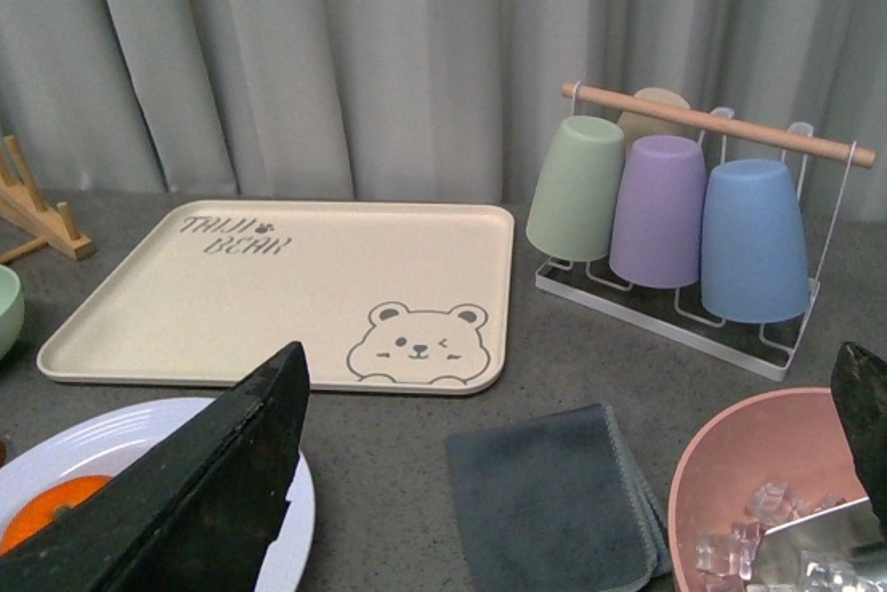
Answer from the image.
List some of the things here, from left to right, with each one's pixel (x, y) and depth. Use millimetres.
- cream bear tray: [377, 297]; 595 mm
- dark gray cloth: [554, 502]; 398 mm
- plastic cup: [571, 210]; 525 mm
- plastic cup: [634, 125]; 542 mm
- plastic cup: [658, 217]; 484 mm
- clear ice cube: [717, 554]; 336 mm
- clear ice cube: [749, 535]; 344 mm
- plastic cup: [753, 249]; 448 mm
- cup drying rack: [769, 350]; 517 mm
- clear ice cube: [773, 502]; 359 mm

